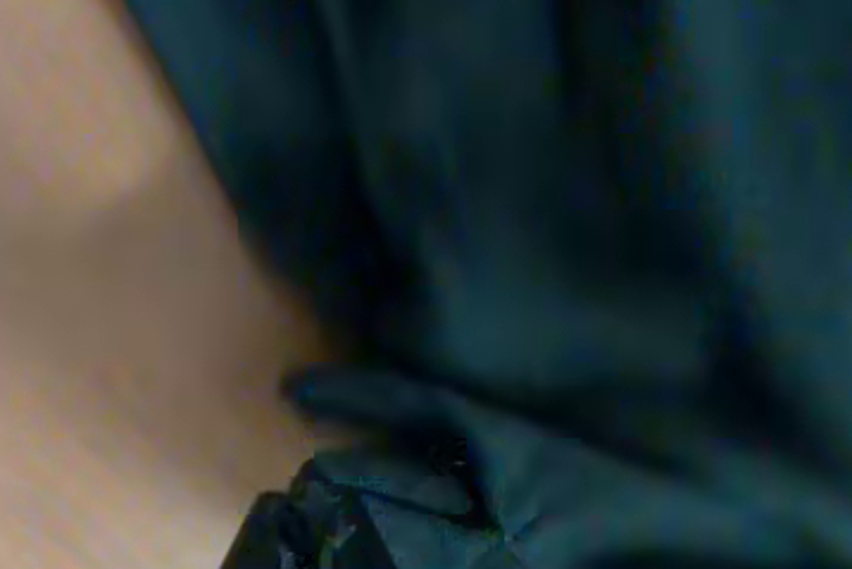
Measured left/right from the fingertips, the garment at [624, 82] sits 6.0 cm to the right.
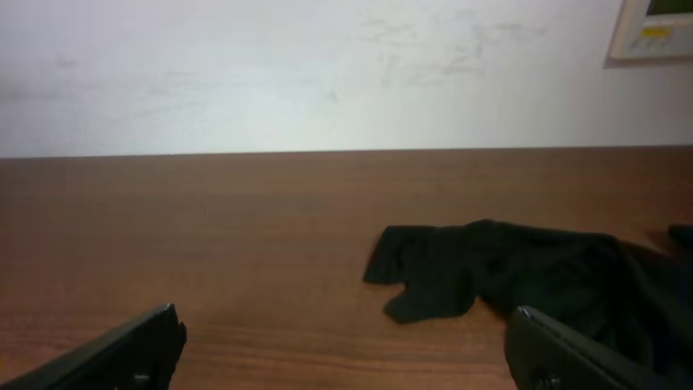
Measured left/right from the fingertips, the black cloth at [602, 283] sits 21.1 cm to the right.
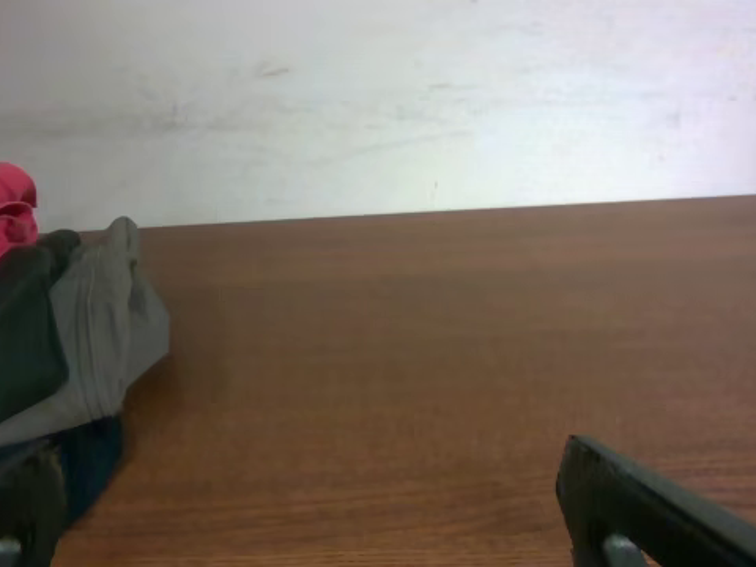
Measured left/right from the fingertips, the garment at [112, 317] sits 12.7 cm to the left.
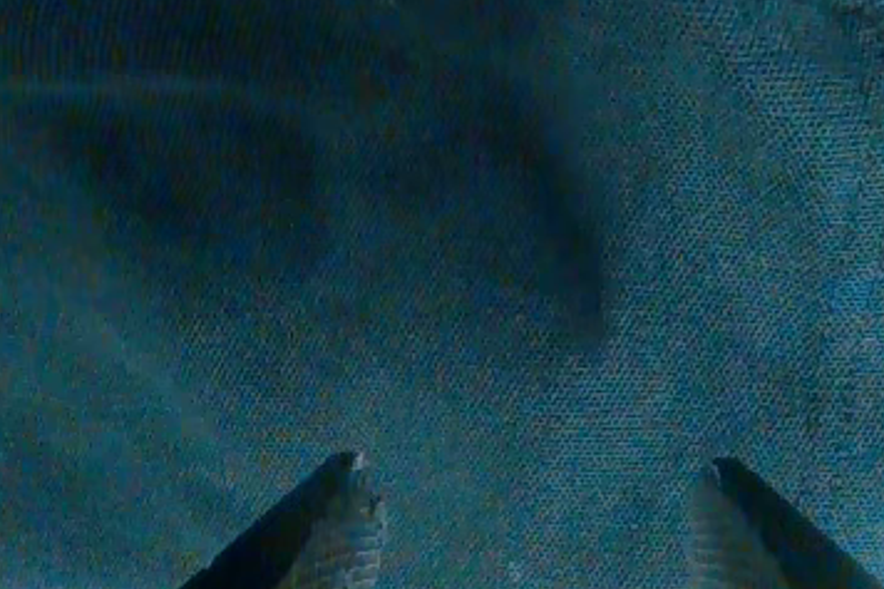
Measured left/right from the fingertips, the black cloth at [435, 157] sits 1.5 cm to the left.
